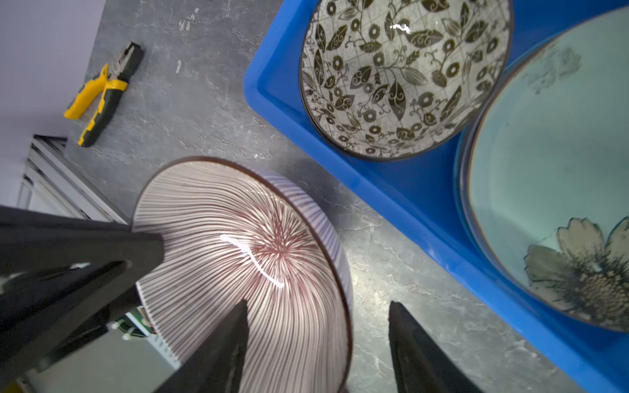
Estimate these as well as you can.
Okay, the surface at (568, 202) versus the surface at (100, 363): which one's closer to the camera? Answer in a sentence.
Checking the surface at (568, 202) against the surface at (100, 363), the one with less depth is the surface at (568, 202).

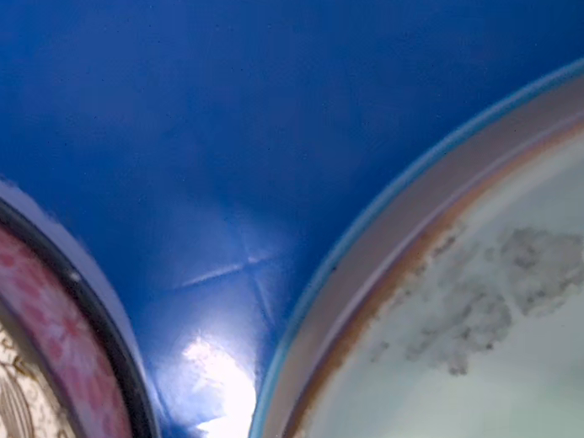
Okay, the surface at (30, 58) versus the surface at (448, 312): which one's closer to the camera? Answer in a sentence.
Checking the surface at (30, 58) against the surface at (448, 312), the one with less depth is the surface at (448, 312).

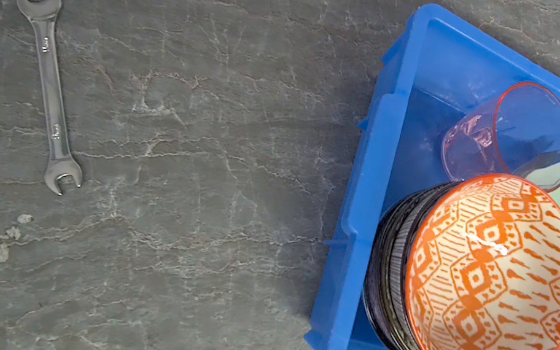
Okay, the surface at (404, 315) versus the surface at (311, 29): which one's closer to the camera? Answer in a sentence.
Checking the surface at (404, 315) against the surface at (311, 29), the one with less depth is the surface at (404, 315).

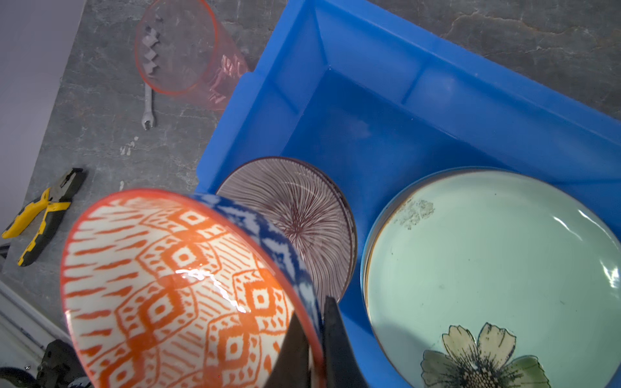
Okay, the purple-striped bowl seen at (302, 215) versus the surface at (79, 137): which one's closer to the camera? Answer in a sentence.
Checking the purple-striped bowl seen at (302, 215) against the surface at (79, 137), the one with less depth is the purple-striped bowl seen at (302, 215).

